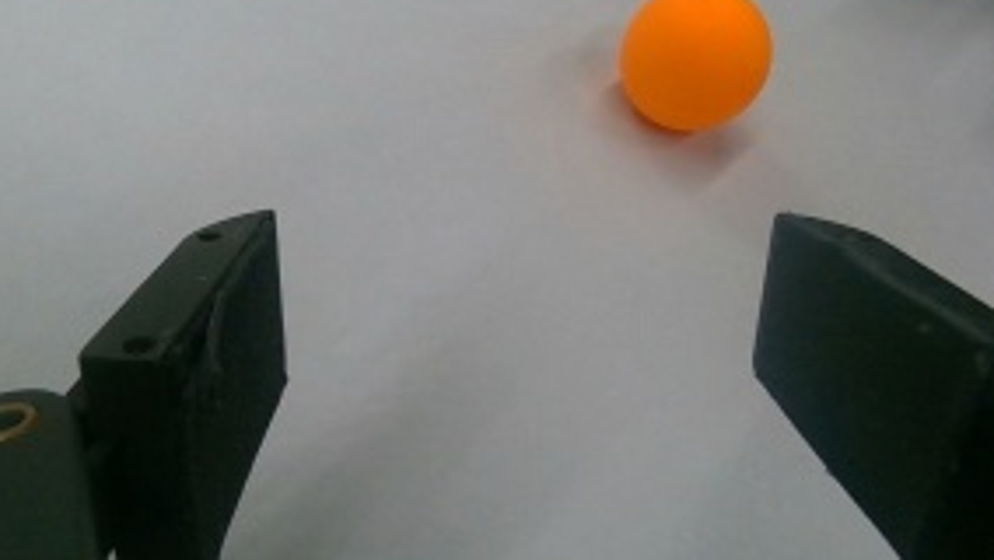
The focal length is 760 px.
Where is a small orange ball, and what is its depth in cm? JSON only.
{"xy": [691, 54], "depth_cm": 19.7}
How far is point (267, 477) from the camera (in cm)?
14.2
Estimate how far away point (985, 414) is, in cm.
6.9
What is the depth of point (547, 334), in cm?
17.4
